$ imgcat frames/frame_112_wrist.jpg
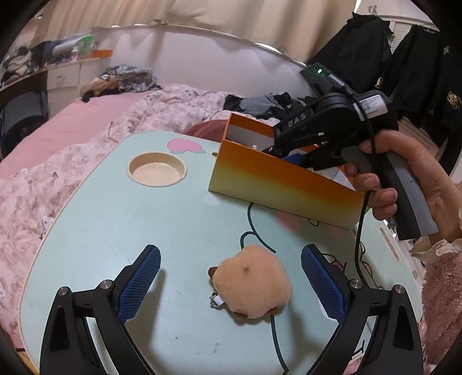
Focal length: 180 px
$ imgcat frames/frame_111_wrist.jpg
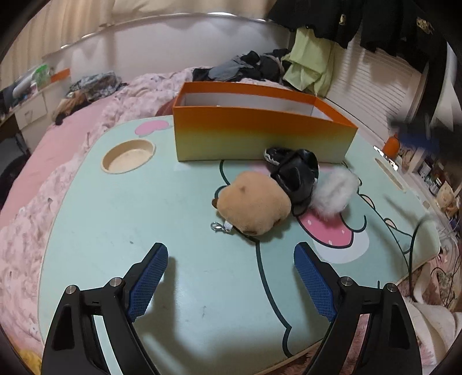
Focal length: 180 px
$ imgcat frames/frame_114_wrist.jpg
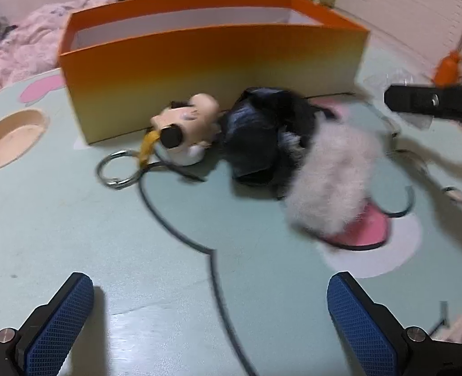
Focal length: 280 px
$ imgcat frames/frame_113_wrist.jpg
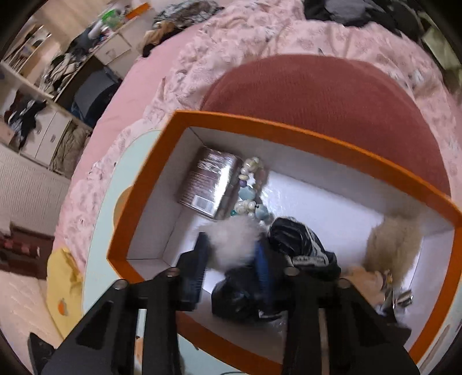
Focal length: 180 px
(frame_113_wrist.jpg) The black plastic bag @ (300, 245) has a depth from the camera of 0.114 m.
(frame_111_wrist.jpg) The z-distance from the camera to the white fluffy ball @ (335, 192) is 0.138 m.
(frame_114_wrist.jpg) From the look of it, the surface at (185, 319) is 0.104 m from the camera.
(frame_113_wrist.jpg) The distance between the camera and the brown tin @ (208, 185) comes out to 0.148 m.
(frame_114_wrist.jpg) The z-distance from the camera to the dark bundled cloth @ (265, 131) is 0.128 m.
